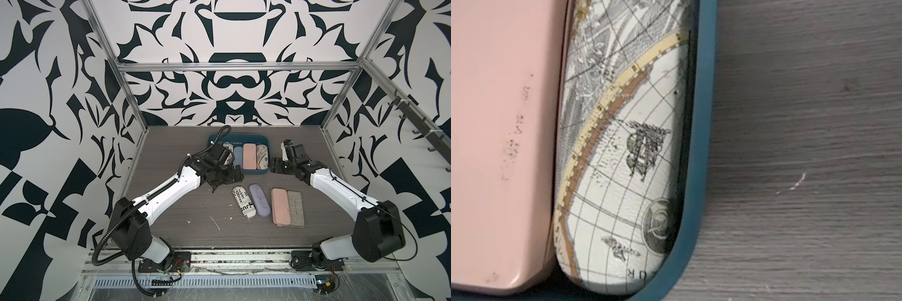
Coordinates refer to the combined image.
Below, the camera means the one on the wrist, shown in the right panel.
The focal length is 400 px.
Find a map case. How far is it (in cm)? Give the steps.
Pixel: (630, 118)
Edge pixels: (560, 108), (684, 122)
Span in the image = sqrt((684 - 560)^2 + (122 - 108)^2) = 125 px
Real span ≈ 5.9 cm
Depth = focal length * real span / span in the image = 400 * 5.9 / 125 = 18.9 cm
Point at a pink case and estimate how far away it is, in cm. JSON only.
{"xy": [493, 118], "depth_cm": 19.5}
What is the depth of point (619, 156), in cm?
17.4
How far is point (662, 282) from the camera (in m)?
0.159
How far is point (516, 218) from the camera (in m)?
0.186
